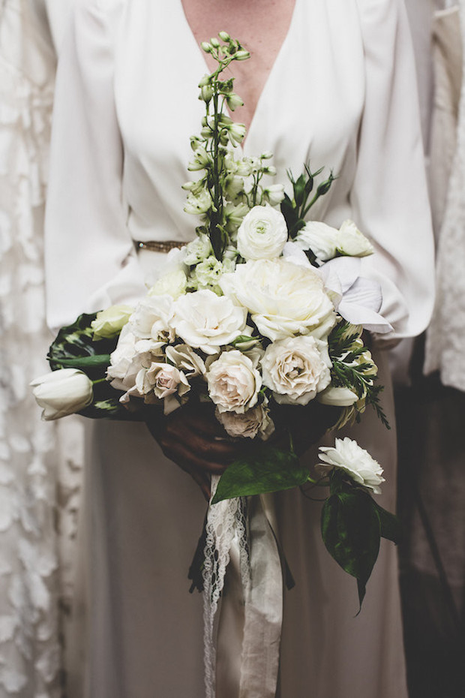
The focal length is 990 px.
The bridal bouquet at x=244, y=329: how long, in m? Roughly 0.595m.
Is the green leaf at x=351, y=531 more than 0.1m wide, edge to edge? Nope.
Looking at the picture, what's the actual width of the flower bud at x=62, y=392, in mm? Just about 49mm.
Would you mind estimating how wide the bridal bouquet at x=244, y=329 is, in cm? I'd put it at 37.2cm.
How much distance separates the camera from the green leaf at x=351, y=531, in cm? Roughly 101.7cm.
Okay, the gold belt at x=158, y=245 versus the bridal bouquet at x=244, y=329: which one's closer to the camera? The bridal bouquet is nearer the lens.
